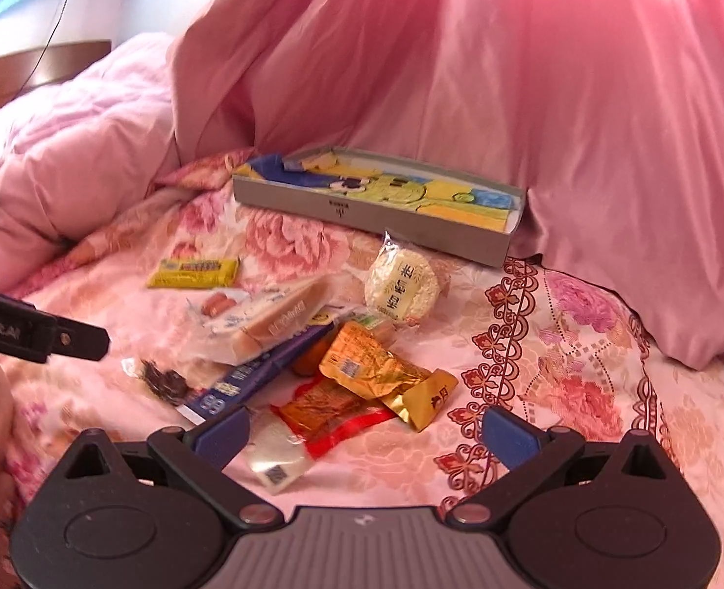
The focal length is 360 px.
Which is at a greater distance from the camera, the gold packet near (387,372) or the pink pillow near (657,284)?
The pink pillow
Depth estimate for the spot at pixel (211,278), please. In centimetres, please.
38.7 centimetres
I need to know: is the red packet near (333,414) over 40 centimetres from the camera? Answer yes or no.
No
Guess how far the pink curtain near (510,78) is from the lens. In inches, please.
17.4 inches
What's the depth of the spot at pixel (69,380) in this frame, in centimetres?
21.9 centimetres
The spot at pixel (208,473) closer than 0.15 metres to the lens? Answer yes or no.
Yes
